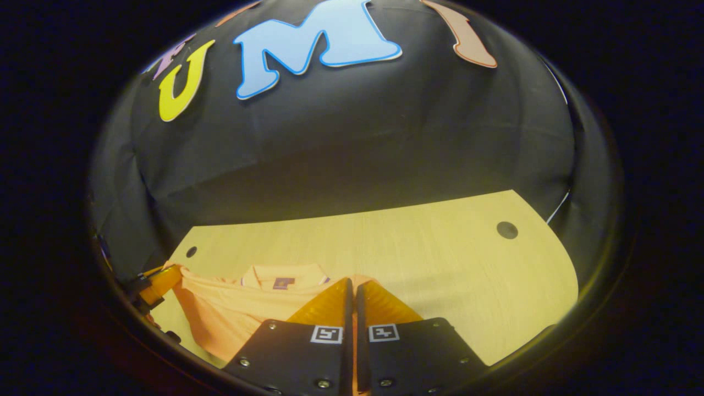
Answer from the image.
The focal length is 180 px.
How far off is the collar at x=283, y=278 from whoever took this picture, in cm? Answer in JSON. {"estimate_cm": 27.0}
how far away is the collar at x=283, y=278 from the table at x=440, y=253
(Unit: cm) Answer in JSON. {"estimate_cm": 28.1}
How far is the table at x=440, y=253 from where the picture was taken, in cm? Answer in JSON. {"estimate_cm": 26.9}
Estimate depth: the shirt at x=231, y=313. (Unit: cm) Answer in JSON. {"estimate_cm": 18.9}
Distance from camera to the spot at pixel x=293, y=278: does it exceed 10 centimeters? Answer in JSON. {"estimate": true}
